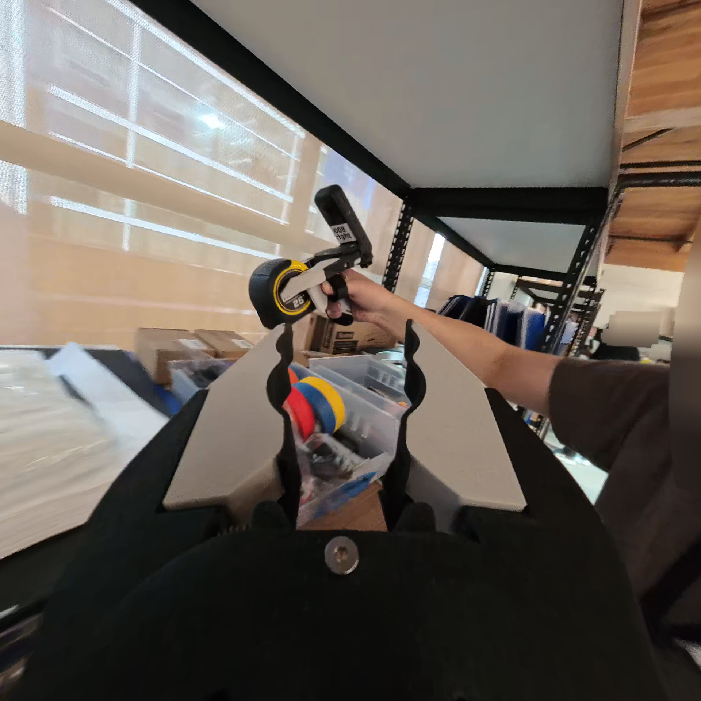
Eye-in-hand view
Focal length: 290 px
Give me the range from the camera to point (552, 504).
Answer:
Roughly 6.1 cm.
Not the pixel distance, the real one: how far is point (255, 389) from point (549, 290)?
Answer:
Roughly 283.3 cm.
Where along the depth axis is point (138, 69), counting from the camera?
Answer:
Roughly 50.8 cm.
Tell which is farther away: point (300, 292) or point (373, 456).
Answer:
Point (373, 456).
